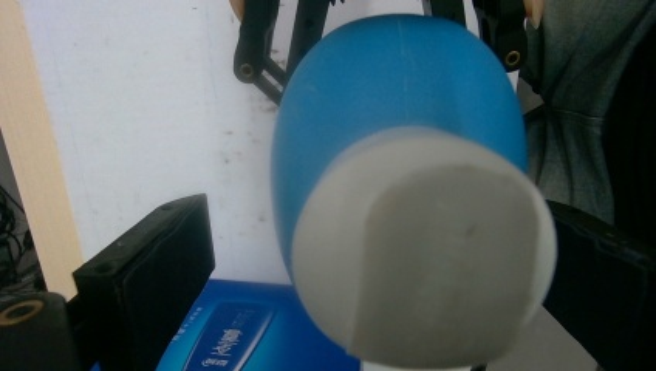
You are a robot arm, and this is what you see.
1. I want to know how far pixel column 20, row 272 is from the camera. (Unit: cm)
122.4 cm
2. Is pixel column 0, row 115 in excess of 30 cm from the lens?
yep
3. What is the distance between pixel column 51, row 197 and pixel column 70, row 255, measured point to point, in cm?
8.4 cm
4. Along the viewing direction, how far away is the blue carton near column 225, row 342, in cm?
31.4 cm
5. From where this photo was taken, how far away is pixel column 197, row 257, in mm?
88 mm
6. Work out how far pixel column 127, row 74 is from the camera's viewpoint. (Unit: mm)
357 mm
